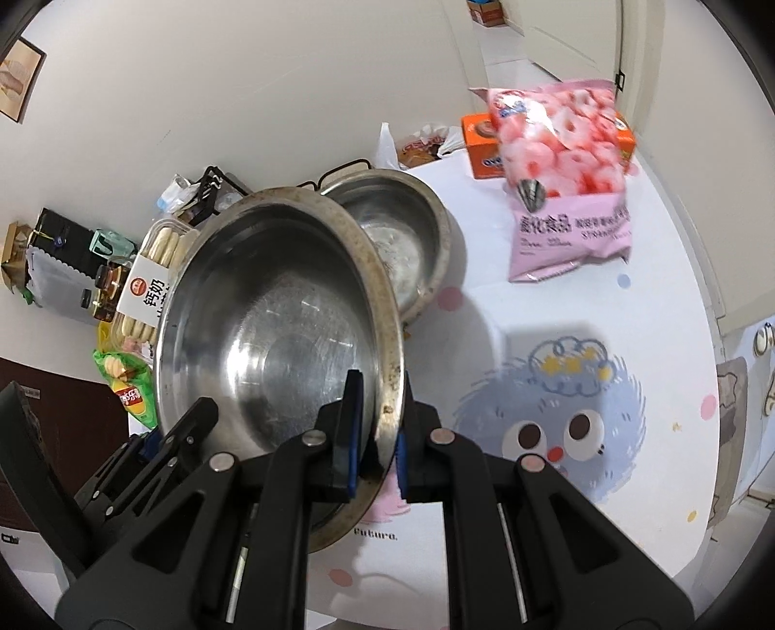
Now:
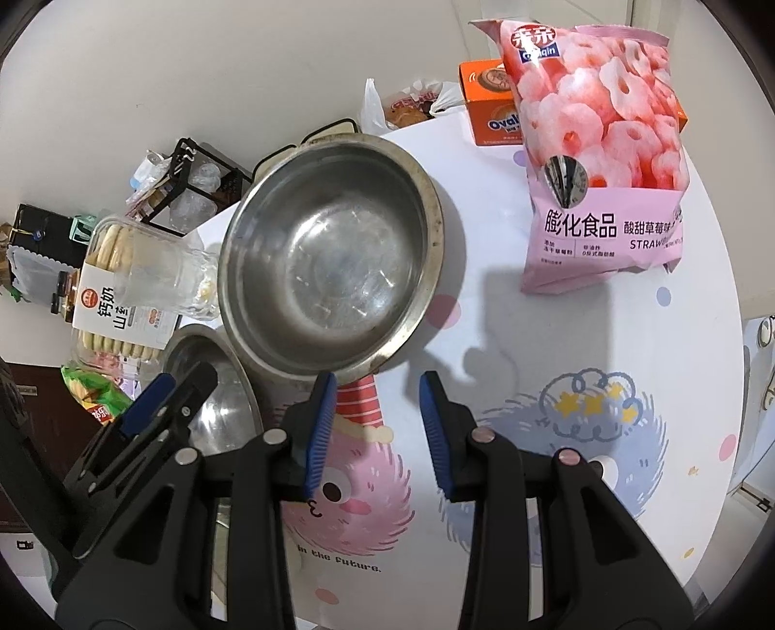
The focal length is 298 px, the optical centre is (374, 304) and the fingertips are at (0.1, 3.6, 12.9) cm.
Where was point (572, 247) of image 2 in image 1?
[540, 241]
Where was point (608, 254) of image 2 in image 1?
[567, 244]
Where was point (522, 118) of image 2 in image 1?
[502, 155]
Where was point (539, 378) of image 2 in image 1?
[526, 345]
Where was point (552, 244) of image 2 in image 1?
[526, 240]
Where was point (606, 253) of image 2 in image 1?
[565, 243]
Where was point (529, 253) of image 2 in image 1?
[512, 252]
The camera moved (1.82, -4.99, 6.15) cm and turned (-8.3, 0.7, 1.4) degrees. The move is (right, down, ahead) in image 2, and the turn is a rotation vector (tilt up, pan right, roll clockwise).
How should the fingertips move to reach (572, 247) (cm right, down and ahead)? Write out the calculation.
In image 1: (540, 241)
Lens distortion: too large to triangulate
Depth ≈ 13.1 cm
Right of the camera ≈ 10.5 cm
Down from the camera ≈ -3.0 cm
From the fingertips = (right, down, depth) - fingertips = (10.5, -3.0, 13.1) - (0.1, 3.6, 12.9) = (10.4, -6.6, 0.2) cm
Between the fingers? no
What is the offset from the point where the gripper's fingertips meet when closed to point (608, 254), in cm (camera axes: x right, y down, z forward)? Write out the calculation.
In image 1: (567, 244)
Lens distortion: too large to triangulate
Depth ≈ 12.1 cm
Right of the camera ≈ 12.5 cm
Down from the camera ≈ -2.6 cm
From the fingertips = (right, down, depth) - fingertips = (12.5, -2.6, 12.1) - (0.1, 3.6, 12.9) = (12.4, -6.2, -0.8) cm
Between the fingers? no
